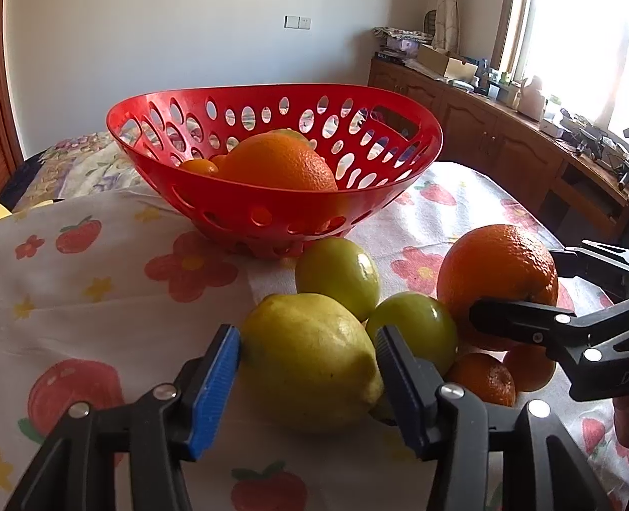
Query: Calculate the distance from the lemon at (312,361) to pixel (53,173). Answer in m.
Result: It's about 1.092 meters.
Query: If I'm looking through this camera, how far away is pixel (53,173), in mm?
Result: 714 millimeters.
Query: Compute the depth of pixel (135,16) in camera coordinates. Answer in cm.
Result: I'd say 115.8 centimeters.
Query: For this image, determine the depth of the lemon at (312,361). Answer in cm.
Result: The depth is 11.0 centimeters.
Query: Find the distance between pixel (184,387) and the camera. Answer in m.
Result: Close to 0.078 meters.
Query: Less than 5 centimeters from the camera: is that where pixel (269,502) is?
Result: No
